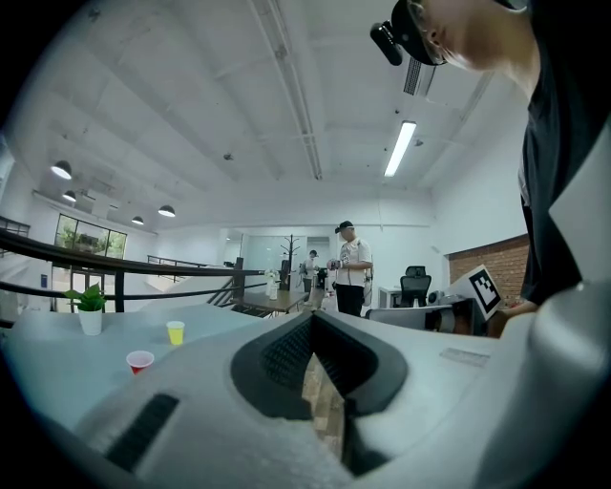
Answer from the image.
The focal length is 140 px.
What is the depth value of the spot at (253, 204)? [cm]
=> around 397.6 centimeters
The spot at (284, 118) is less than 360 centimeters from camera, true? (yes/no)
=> yes
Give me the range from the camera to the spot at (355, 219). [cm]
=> around 338.2 centimeters
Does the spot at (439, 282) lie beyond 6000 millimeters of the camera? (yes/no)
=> no
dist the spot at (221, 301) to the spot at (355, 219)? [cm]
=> around 383.2 centimeters
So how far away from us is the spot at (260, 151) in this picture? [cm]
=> around 291.5 centimeters
